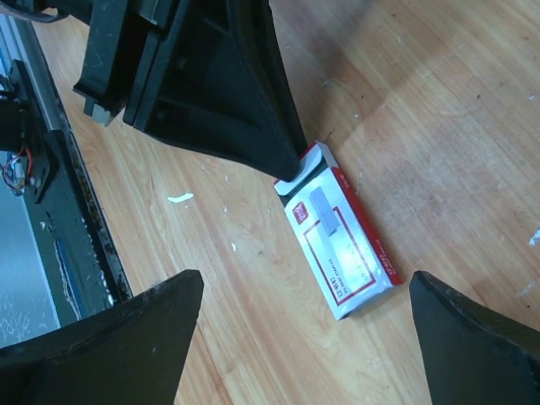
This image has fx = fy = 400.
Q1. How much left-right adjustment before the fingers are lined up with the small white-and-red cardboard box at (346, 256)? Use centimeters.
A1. right 1.8 centimetres

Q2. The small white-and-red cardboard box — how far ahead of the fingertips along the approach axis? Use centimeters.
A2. 3.4 centimetres

